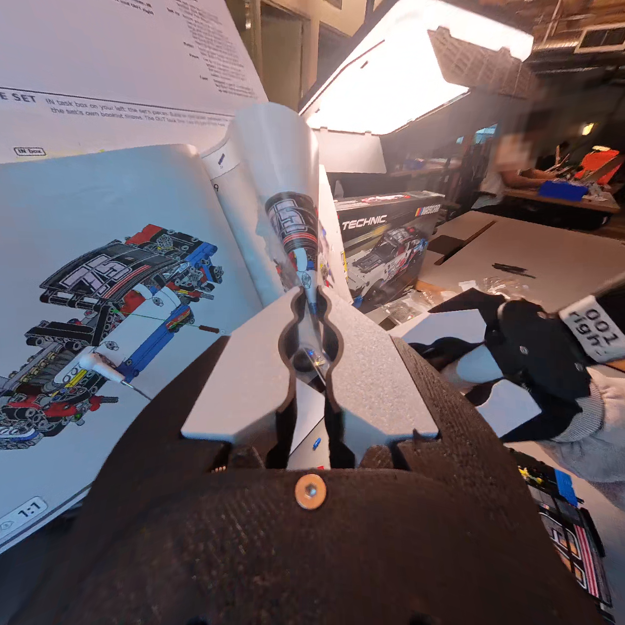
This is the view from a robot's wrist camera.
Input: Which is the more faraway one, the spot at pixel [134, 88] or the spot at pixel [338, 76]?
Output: The spot at pixel [338, 76]
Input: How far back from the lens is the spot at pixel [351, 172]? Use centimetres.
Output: 52.2 centimeters
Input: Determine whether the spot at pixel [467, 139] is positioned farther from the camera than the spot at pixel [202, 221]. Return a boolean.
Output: True
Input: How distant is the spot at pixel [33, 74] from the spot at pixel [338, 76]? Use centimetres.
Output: 30.5 centimeters
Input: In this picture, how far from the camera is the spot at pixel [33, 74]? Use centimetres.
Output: 16.0 centimeters
